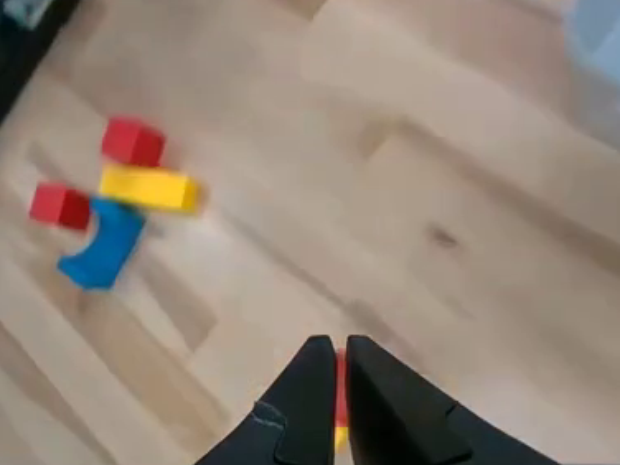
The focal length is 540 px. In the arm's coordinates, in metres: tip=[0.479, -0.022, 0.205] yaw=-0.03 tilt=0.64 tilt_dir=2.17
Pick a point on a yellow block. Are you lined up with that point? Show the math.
Yellow block: pixel (147, 187)
Going straight down, the gripper lands at: (467, 357)
Error right in the image: about -0.210 m
Error up in the image: about 0.117 m
Image right, in the arm's axes = (cos(yaw), sin(yaw)) = (cos(-0.03), sin(-0.03)) = (1.000, -0.030)
Image up, in the arm's axes = (-sin(yaw), cos(yaw)) = (0.030, 1.000)
Move = error right * image right + error up * image up = -0.210 * (1.000, -0.030) + 0.117 * (0.030, 1.000) = (-0.206, 0.123) m
New position = tip + move = (0.479, -0.022) + (-0.206, 0.123) = (0.273, 0.101) m
Distance to move = sqrt((-0.206)^2 + 0.123^2) = 0.240 m
Lined up (within 0.02 m)? 0.240 >= 0.02, so no
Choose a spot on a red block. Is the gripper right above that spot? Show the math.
Red block: pixel (132, 142)
Going straight down, the gripper lands at: (467, 357)
Error right in the image: about -0.215 m
Error up in the image: about 0.147 m
Image right, in the arm's axes = (cos(yaw), sin(yaw)) = (cos(-0.03), sin(-0.03)) = (1.000, -0.030)
Image up, in the arm's axes = (-sin(yaw), cos(yaw)) = (0.030, 1.000)
Move = error right * image right + error up * image up = -0.215 * (1.000, -0.030) + 0.147 * (0.030, 1.000) = (-0.211, 0.153) m
New position = tip + move = (0.479, -0.022) + (-0.211, 0.153) = (0.268, 0.131) m
Distance to move = sqrt((-0.211)^2 + 0.153^2) = 0.261 m
Lined up (within 0.02 m)? 0.261 >= 0.02, so no
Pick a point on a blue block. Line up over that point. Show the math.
Blue block: pixel (93, 267)
Going straight down, the gripper lands at: (467, 357)
Error right in the image: about -0.249 m
Error up in the image: about 0.061 m
Image right, in the arm's axes = (cos(yaw), sin(yaw)) = (cos(-0.03), sin(-0.03)) = (1.000, -0.030)
Image up, in the arm's axes = (-sin(yaw), cos(yaw)) = (0.030, 1.000)
Move = error right * image right + error up * image up = -0.249 * (1.000, -0.030) + 0.061 * (0.030, 1.000) = (-0.247, 0.068) m
New position = tip + move = (0.479, -0.022) + (-0.247, 0.068) = (0.232, 0.046) m
Distance to move = sqrt((-0.247)^2 + 0.068^2) = 0.256 m
Already lined up (within 0.02 m)? 0.256 >= 0.02, so no
